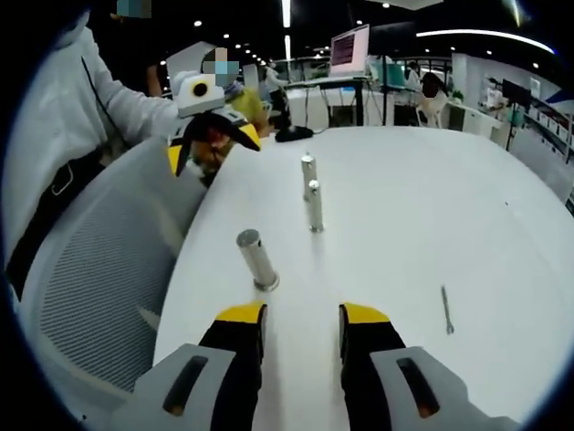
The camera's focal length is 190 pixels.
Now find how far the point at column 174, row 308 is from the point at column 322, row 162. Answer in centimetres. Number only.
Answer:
35.6
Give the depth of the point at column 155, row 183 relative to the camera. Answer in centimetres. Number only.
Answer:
27.7
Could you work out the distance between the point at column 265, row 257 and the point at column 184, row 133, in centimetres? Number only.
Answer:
21.0
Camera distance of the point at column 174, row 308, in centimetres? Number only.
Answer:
17.0
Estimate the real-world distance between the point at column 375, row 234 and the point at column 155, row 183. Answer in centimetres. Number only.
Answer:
34.8
